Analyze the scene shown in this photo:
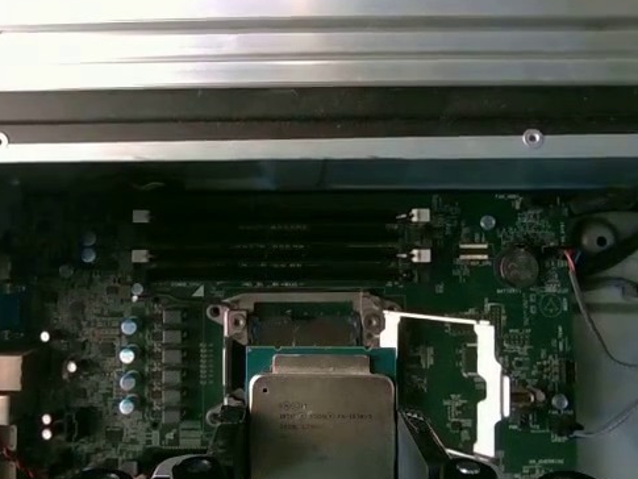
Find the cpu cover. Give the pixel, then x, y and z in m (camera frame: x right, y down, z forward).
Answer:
[488, 378], at (0.074, 0.060, 0.232)

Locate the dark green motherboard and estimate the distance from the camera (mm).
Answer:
(450, 358), 281 mm

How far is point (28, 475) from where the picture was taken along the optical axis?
0.851ft

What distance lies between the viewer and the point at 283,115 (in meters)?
0.13

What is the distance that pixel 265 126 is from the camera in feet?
0.43

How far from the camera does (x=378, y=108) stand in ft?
0.43

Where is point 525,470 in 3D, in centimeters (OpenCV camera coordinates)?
(10.8, 12.1, 28.1)

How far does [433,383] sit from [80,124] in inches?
8.68

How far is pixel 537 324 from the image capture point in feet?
0.93

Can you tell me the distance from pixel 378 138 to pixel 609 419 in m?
0.25

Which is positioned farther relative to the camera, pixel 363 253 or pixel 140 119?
pixel 363 253

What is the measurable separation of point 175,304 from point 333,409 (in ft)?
0.50

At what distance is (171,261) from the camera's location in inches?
10.84

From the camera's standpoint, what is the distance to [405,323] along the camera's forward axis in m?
0.28

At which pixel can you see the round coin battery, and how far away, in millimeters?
[517, 266], 278 millimeters

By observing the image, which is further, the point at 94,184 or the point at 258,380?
the point at 94,184

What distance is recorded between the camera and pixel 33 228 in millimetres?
276

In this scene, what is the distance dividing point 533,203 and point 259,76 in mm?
168

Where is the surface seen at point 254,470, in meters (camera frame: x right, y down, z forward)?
(-0.018, 0.065, 0.148)
